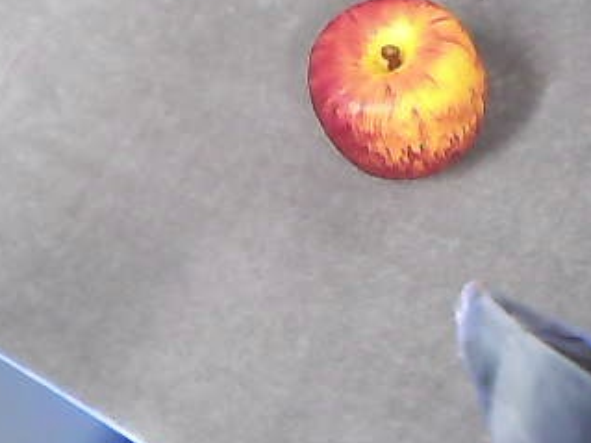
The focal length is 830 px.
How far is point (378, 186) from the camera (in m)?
0.377
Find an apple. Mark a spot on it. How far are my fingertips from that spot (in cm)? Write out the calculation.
Where the fingertips would meet: pixel (178, 306), depth ≈ 13.4 cm
Apple: pixel (397, 84), depth ≈ 32.3 cm
Forward = object depth - fingertip depth = 32.3 - 13.4 = 18.9 cm
Right of the fingertips ≈ 8.4 cm
Down from the fingertips ≈ -5.0 cm
Distance = √(forward² + right² + down²) = √(18.9² + 8.4² + (-5.0)²) = 21.3 cm
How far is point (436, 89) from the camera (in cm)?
31.8
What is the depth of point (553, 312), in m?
0.327
